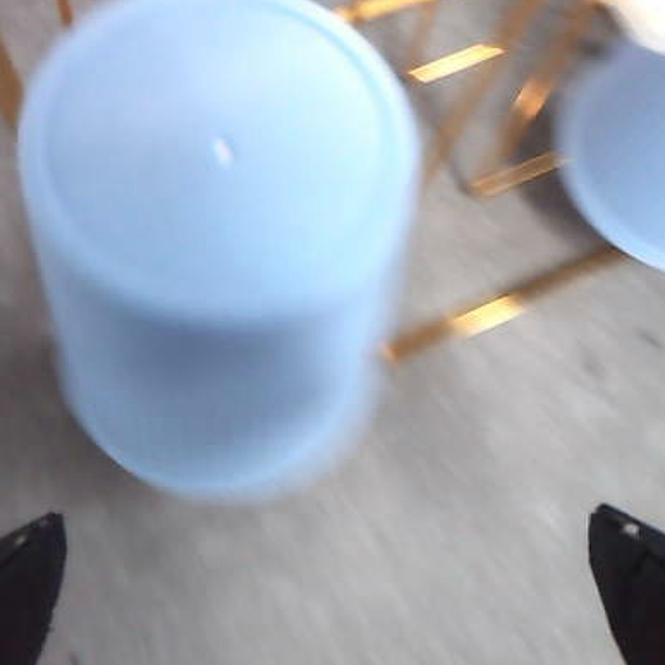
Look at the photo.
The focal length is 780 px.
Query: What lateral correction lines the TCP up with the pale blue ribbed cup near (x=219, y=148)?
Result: 1.6 cm to the left
